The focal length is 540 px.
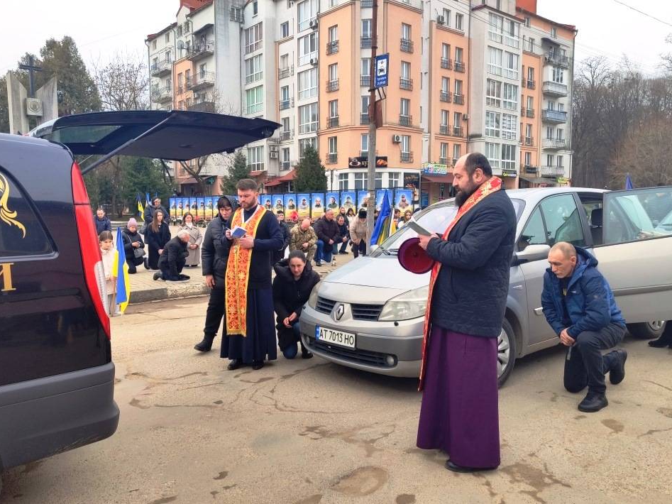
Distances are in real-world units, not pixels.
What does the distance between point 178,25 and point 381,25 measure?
91.2ft

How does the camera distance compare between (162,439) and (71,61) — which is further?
(71,61)

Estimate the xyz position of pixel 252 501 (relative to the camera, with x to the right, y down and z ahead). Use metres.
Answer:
(-0.46, 1.38, 2.99)

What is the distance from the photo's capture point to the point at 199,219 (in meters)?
35.1

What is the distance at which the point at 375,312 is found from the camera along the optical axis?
445 cm

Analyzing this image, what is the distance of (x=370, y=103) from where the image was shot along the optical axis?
1562 centimetres

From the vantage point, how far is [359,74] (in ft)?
138

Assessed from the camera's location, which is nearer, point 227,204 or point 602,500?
point 602,500

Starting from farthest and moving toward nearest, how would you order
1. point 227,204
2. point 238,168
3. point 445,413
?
point 238,168 → point 227,204 → point 445,413

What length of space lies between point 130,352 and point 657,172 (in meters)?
42.2

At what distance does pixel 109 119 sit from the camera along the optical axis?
4426 millimetres

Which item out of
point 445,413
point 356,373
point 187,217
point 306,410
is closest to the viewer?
point 445,413

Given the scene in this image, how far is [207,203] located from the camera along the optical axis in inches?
1435

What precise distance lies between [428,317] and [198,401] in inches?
88.3

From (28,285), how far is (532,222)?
13.8 feet

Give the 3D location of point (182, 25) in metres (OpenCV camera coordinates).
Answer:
(-16.37, -24.15, 57.56)

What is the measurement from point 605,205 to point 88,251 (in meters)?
5.03

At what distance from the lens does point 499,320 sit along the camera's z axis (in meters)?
3.25

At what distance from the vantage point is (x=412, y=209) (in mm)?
21556

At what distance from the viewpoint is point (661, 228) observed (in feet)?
18.7

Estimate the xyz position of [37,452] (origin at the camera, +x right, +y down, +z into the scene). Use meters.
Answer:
(-1.42, 0.95, 2.56)

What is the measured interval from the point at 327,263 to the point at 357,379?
10.8 m

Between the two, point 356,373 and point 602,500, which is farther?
point 356,373
